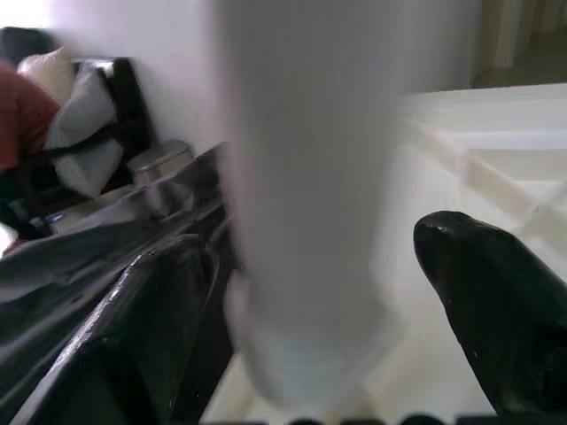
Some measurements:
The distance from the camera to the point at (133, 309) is 6.4 cm.
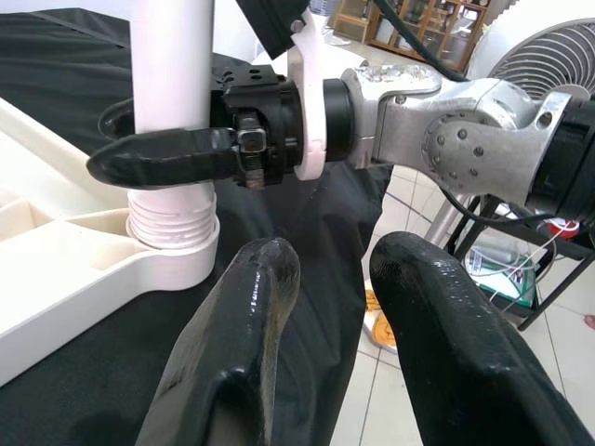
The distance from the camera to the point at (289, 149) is 20.2 cm.
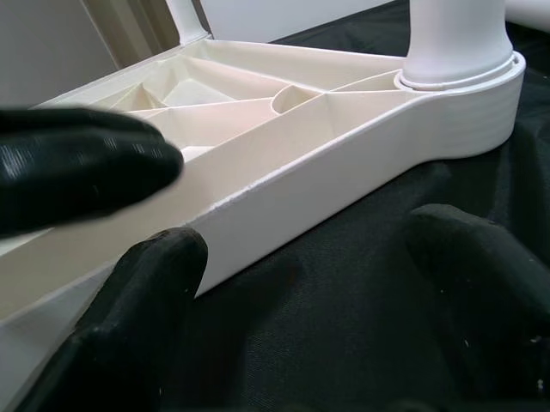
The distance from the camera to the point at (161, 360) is 6.8 cm.
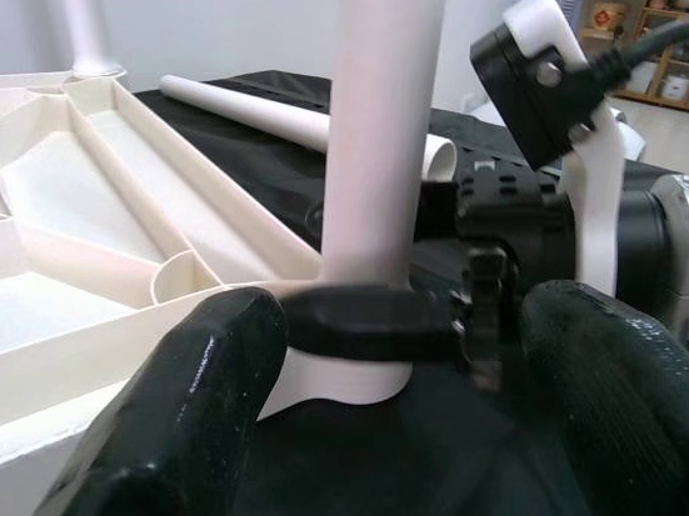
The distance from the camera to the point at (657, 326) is 7.1 cm.
